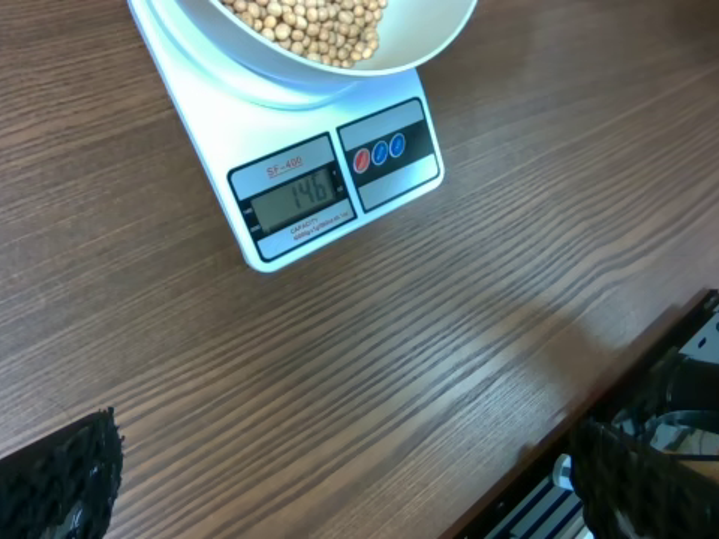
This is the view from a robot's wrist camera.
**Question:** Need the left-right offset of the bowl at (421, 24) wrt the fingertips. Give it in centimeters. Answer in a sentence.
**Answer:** To be in line with the bowl at (421, 24), the fingertips should slide 3.3 centimeters to the right.

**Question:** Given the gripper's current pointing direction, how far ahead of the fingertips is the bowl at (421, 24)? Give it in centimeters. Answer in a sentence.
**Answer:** In the gripper's forward direction, the gap from the tips to the bowl at (421, 24) measures 20.8 centimeters.

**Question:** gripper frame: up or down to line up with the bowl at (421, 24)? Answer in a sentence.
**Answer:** For pointing at the bowl at (421, 24), the required vertical shift in the gripper's own frame is up.

